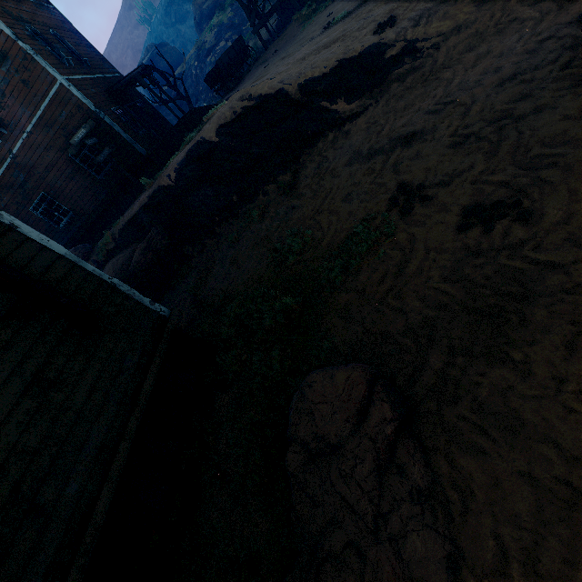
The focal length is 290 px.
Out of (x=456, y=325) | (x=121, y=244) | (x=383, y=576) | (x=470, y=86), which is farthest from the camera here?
(x=121, y=244)

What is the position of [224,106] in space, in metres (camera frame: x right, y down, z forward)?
(-2.32, -6.39, 10.10)

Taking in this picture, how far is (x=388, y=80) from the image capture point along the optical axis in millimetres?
7285

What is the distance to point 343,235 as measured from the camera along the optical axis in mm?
5035

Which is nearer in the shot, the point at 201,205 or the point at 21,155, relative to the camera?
the point at 201,205

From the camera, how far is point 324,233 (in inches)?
218

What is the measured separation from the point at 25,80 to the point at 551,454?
19.4m

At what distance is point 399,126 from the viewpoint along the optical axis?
5.98 metres

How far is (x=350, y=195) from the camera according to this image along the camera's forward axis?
18.7 ft

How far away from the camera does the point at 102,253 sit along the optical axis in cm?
1185

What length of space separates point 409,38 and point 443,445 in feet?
29.2

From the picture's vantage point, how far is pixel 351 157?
668 cm

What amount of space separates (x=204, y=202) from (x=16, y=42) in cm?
1067

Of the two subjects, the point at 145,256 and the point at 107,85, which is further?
the point at 107,85

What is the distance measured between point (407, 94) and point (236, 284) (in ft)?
19.2

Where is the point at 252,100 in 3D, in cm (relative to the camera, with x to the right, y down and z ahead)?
(-123, -608, 928)

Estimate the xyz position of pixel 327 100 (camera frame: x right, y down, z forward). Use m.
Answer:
(1.03, -5.32, 8.12)

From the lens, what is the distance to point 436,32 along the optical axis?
261 inches

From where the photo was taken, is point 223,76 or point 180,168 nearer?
point 180,168

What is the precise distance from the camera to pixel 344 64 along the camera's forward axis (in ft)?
26.1

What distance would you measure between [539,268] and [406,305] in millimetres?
1221

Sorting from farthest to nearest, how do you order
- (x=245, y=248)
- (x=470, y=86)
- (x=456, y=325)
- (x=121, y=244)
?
1. (x=121, y=244)
2. (x=245, y=248)
3. (x=470, y=86)
4. (x=456, y=325)

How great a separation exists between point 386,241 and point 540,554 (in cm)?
329
